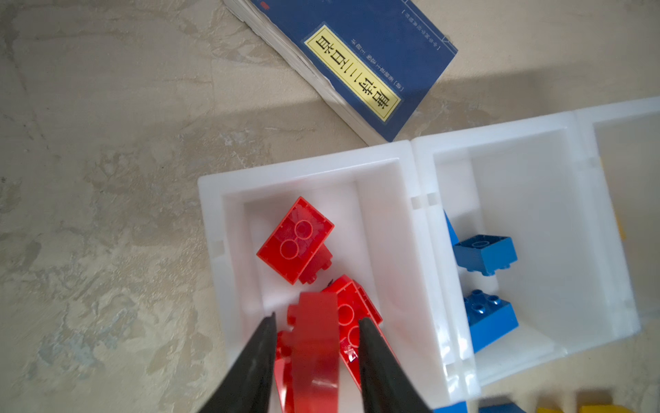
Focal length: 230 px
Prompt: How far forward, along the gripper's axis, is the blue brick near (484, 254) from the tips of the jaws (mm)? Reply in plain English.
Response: Looking down the gripper's axis, the fingertips are behind the blue brick near (484, 254) by 85 millimetres.

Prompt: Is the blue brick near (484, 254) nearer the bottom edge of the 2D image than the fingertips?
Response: No.

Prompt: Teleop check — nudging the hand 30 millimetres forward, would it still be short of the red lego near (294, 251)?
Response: Yes

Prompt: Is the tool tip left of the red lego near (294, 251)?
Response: No

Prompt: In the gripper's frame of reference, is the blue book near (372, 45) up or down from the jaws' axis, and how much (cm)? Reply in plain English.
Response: For the arm to point straight at the blue book near (372, 45), its up/down shift in the tool frame is 11.1 centimetres up.

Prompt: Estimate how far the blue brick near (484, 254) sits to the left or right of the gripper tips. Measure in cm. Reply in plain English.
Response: The TCP must translate sideways to align with the blue brick near (484, 254), by 13.5 centimetres right.

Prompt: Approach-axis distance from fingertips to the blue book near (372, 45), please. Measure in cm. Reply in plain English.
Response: In the pointing direction, the distance still to close between the jaws and the blue book near (372, 45) is 17.9 centimetres.

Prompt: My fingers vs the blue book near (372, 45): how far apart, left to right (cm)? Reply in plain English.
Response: Centering the tool tip on the blue book near (372, 45) calls for a sideways translation of 5.0 centimetres right.

